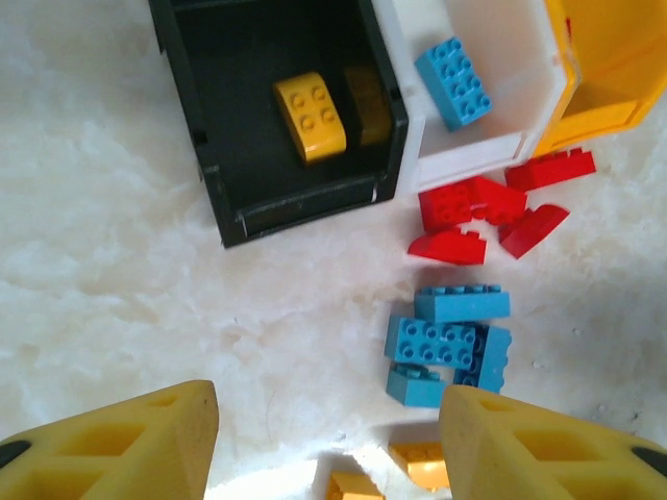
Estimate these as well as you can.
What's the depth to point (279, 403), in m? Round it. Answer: 0.29 m
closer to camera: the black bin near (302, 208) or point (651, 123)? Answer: the black bin near (302, 208)
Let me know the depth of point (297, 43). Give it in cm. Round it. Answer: 30 cm
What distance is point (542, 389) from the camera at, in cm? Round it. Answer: 35 cm
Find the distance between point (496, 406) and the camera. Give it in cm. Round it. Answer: 8 cm
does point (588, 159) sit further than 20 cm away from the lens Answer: yes
